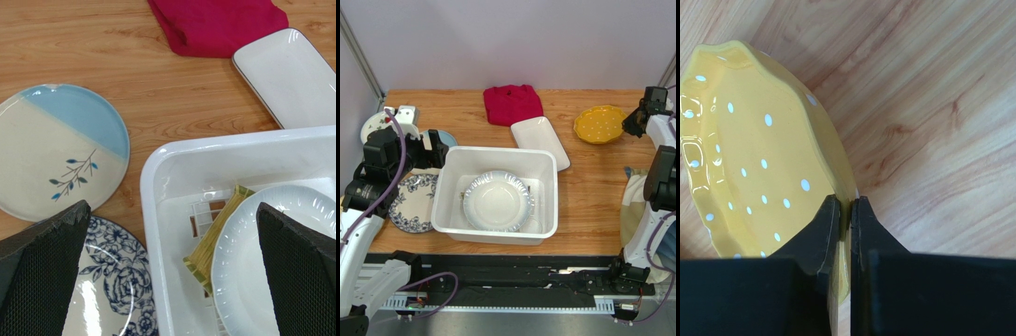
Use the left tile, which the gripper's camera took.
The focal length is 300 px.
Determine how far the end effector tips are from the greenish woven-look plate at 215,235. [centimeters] 24.7
